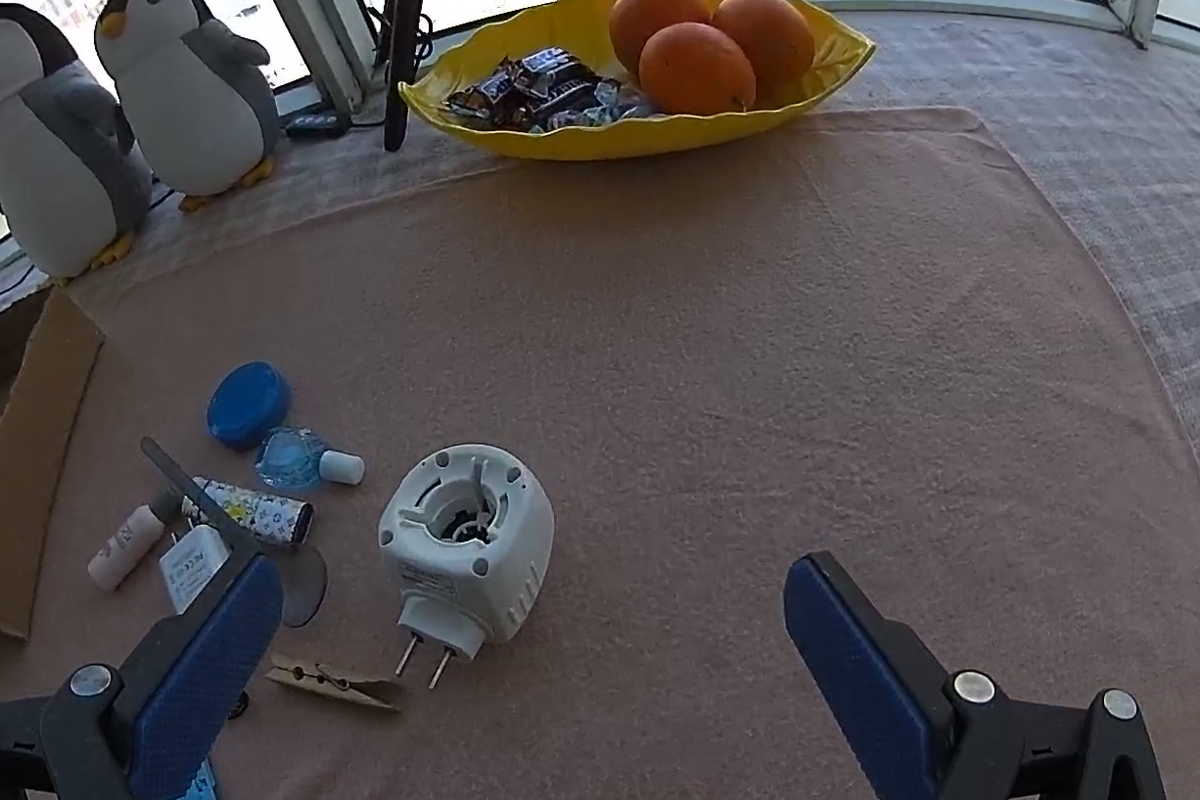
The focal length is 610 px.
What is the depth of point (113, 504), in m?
0.30
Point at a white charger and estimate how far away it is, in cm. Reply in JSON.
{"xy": [470, 523], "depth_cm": 21.7}
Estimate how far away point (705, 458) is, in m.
0.24
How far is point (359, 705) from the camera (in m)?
0.21
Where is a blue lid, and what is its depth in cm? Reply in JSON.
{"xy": [247, 403], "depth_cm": 30.0}
